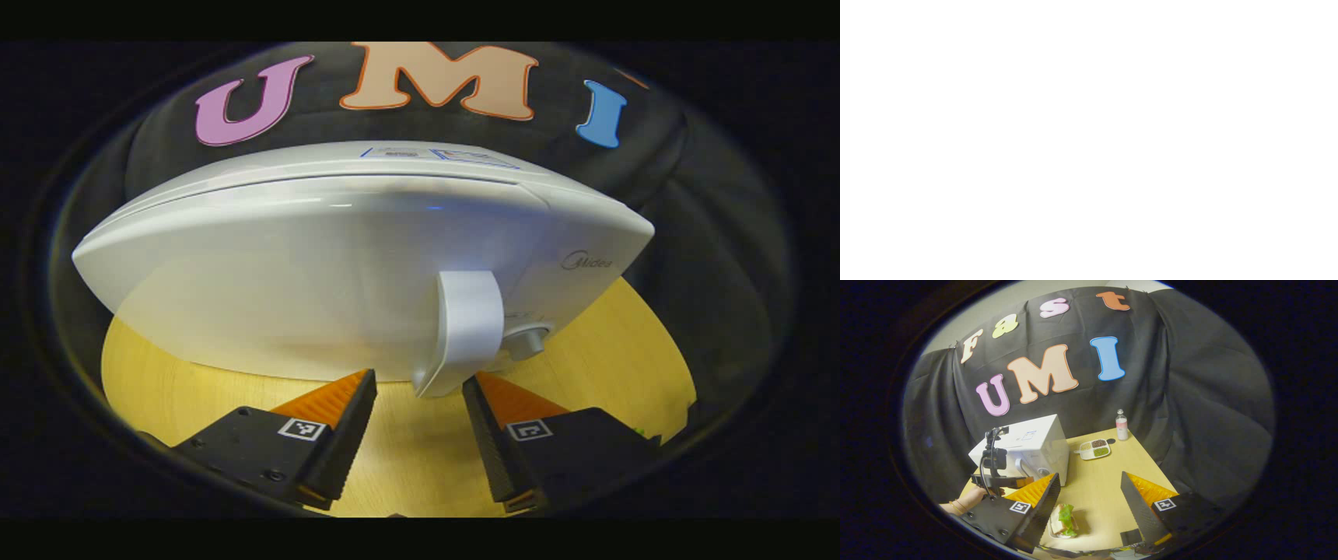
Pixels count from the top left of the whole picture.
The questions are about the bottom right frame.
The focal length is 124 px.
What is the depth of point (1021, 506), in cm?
6.0
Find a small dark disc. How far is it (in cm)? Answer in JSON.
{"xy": [1111, 441], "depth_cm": 70.1}
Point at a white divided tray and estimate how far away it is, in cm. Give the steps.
Location: (1094, 449)
Opposite edges: (1078, 453), (1109, 446)
Apparent size = √((1109 - 1078)² + (453 - 446)²) = 32 px
True size ≈ 16.9 cm
Distance = focal length × true size / apparent size = 124 × 16.9 / 32 = 65.5 cm
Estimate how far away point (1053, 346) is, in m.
0.535
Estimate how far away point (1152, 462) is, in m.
0.479
